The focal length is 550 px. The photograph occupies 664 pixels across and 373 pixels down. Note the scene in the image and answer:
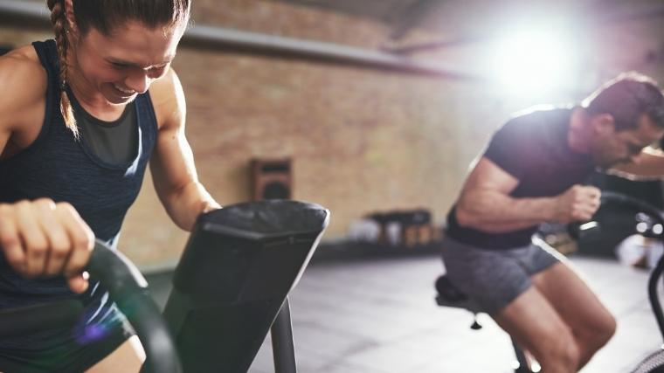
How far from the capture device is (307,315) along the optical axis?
427cm

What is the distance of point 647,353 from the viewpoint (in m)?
3.41

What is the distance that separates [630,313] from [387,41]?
5121 mm

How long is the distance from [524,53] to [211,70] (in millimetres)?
5655

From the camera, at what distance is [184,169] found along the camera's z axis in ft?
4.00

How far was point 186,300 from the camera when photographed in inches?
27.1

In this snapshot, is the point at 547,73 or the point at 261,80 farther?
the point at 547,73

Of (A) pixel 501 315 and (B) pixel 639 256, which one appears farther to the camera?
(B) pixel 639 256

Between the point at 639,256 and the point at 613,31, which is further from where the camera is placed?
the point at 613,31

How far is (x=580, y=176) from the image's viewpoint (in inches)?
80.9

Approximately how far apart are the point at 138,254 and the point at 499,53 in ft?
22.4

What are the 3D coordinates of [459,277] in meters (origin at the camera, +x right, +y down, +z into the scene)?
(0.46, 0.33, 1.98)

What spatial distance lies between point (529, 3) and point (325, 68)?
3.14 metres

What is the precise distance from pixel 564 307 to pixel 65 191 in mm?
1689

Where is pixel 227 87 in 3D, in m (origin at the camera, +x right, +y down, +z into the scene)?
(-1.21, -1.14, 6.38)

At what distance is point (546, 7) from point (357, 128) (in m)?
3.31

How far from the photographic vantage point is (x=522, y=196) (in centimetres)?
196

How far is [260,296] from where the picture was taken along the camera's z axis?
74cm

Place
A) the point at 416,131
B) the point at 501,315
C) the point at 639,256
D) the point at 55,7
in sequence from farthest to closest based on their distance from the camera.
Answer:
the point at 416,131, the point at 639,256, the point at 501,315, the point at 55,7

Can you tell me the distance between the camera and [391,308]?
14.7ft

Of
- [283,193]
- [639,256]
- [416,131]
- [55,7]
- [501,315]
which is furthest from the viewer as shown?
[416,131]

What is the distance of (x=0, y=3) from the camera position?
4.50 meters

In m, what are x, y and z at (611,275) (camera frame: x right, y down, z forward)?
(2.81, 0.90, 5.55)
